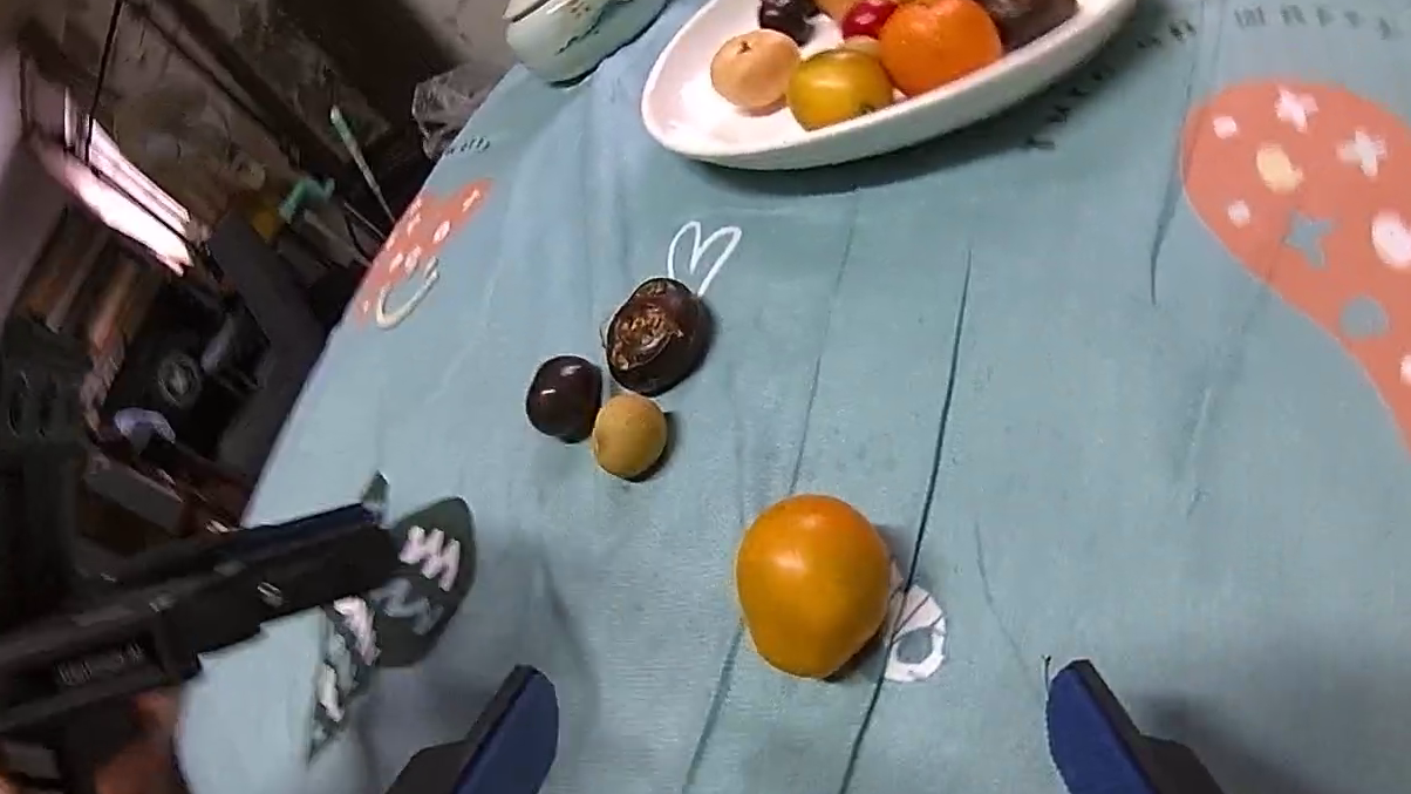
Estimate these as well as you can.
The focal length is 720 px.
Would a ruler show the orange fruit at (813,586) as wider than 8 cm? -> No.
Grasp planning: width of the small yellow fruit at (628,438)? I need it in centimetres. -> Probably around 2.6 cm.
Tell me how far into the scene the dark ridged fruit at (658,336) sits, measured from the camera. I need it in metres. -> Roughly 0.246 m.
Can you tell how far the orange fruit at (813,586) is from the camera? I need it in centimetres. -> Approximately 15.8 cm.
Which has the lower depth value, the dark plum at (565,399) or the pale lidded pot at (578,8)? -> The dark plum is closest.
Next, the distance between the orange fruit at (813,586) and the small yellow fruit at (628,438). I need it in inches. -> 4.0 in
